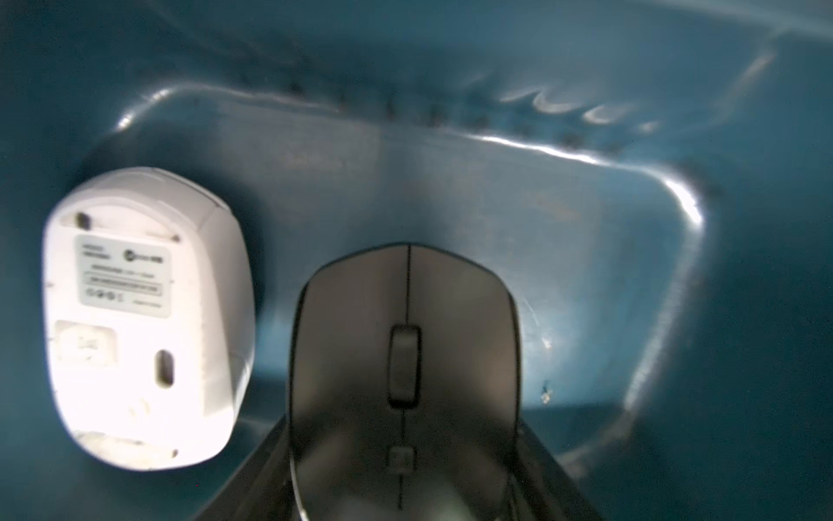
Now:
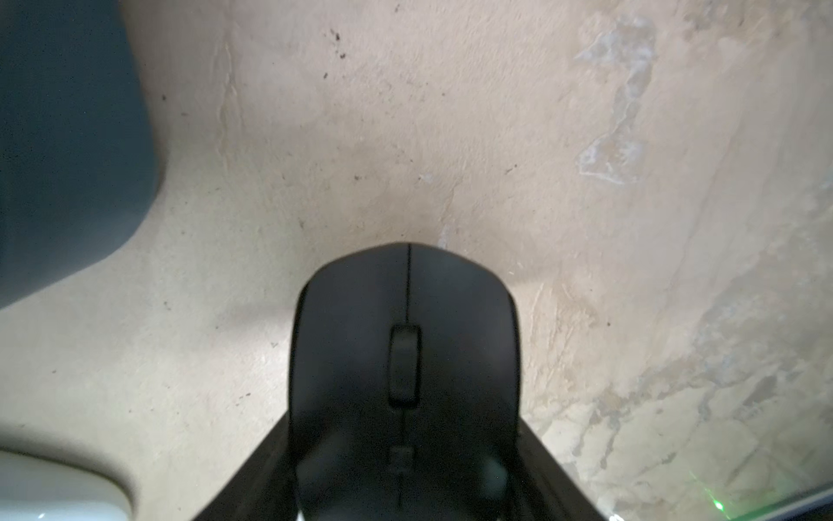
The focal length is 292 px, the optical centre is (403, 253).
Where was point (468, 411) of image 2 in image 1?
moved
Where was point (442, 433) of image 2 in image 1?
moved
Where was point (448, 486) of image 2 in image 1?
moved
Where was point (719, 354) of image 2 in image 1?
out of view
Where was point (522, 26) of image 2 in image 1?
out of view
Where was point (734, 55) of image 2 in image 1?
out of view
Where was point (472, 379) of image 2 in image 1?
moved
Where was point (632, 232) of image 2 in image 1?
out of view
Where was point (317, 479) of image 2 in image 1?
moved
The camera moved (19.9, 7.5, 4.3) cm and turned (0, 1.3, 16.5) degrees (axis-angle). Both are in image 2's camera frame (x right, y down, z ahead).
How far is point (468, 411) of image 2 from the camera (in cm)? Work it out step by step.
Same point in image 1: it moved, so can't triangulate
Depth by eye ≈ 6.9 cm
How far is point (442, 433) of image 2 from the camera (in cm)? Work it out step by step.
Same point in image 1: it moved, so can't triangulate
Depth by eye ≈ 6.8 cm
